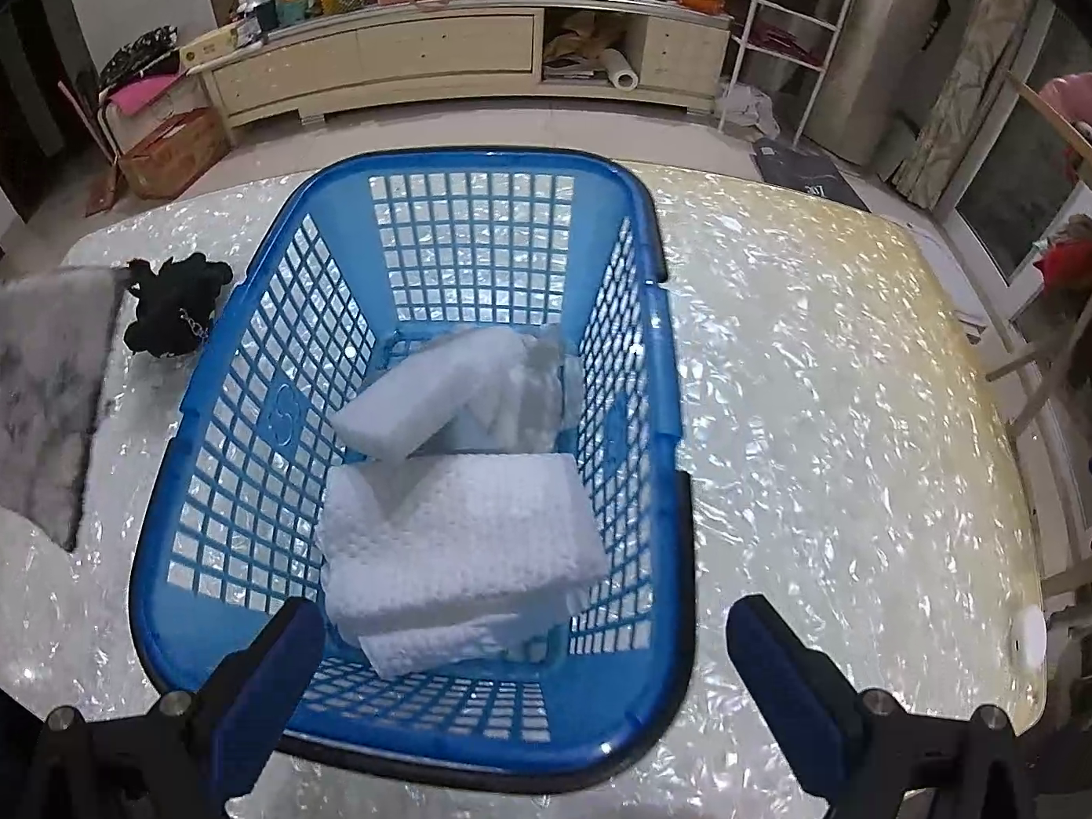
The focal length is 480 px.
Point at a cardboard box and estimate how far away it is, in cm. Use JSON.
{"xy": [191, 140], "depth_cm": 105.5}
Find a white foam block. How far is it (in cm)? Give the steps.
Location: (421, 540)
Edge pixels: (323, 554), (595, 521)
Span in pixels = √((595 - 323)² + (554 - 521)²) = 274 px
Real span ≈ 12.4 cm
Distance from the camera = focal length × real span / span in pixels = 480 × 12.4 / 274 = 21.7 cm
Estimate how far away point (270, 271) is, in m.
0.183
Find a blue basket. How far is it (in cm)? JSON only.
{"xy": [391, 250], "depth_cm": 26.5}
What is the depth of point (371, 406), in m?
0.234
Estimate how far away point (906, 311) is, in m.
0.357
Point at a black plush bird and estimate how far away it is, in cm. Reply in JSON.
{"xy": [177, 300], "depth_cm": 28.4}
